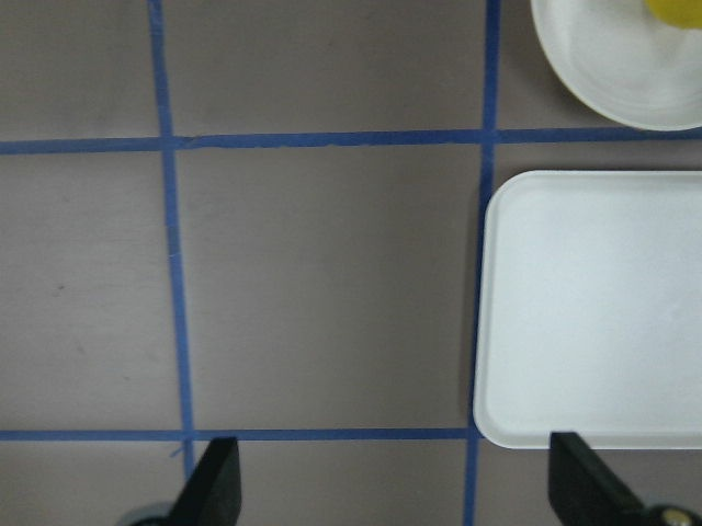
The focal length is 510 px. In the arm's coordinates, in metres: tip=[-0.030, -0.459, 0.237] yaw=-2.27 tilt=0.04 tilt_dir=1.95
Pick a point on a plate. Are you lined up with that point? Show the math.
Plate: at (590, 323)
Where the gripper would land: (374, 291)
Gap right in the picture: about 0.170 m
Gap up in the picture: about -0.028 m
Picture right, in the arm's axes = (cos(yaw), sin(yaw)) = (cos(-2.27), sin(-2.27)) = (-0.644, -0.765)
Picture up, in the arm's axes = (-sin(yaw), cos(yaw)) = (0.765, -0.644)
Move = gap right * picture right + gap up * picture up = 0.170 * (-0.644, -0.765) + (-0.028) * (0.765, -0.644) = (-0.131, -0.112) m
New position = tip + move = (-0.030, -0.459) + (-0.131, -0.112) = (-0.161, -0.571) m
Distance to move = sqrt((-0.131)^2 + (-0.112)^2) = 0.172 m
Lined up (within 0.02 m)? 0.172 >= 0.02, so no
